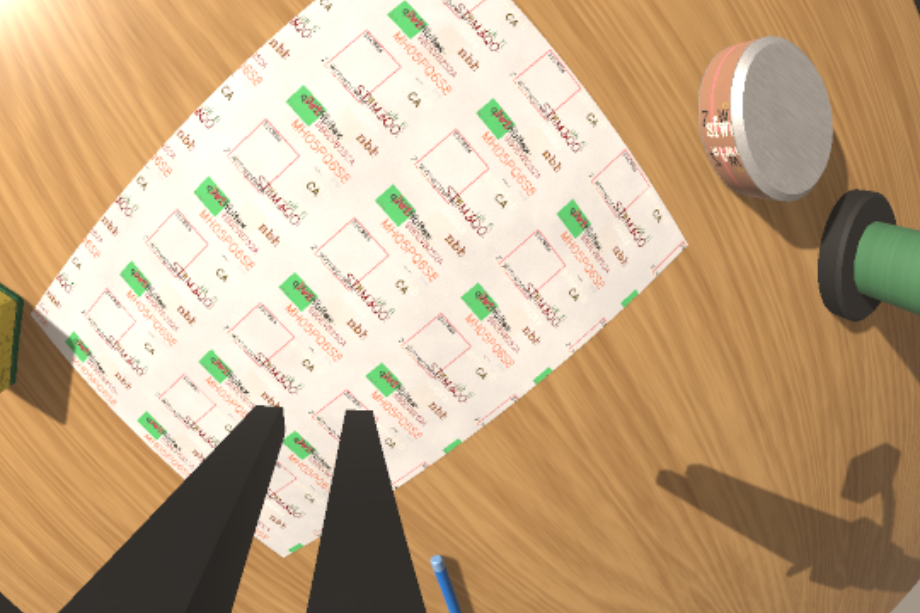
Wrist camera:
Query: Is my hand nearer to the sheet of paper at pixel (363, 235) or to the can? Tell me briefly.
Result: the sheet of paper
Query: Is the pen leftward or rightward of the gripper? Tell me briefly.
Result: Right, I think.
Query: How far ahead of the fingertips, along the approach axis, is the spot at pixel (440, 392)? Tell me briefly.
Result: Approx. 4.2 inches.
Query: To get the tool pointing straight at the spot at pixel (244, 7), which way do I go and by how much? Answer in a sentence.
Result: Adjust 1.9 inches left and 5.3 inches up.
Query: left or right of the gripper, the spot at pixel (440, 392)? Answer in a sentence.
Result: That's right.
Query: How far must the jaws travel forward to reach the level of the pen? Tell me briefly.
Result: About 3.8 inches, forward only.
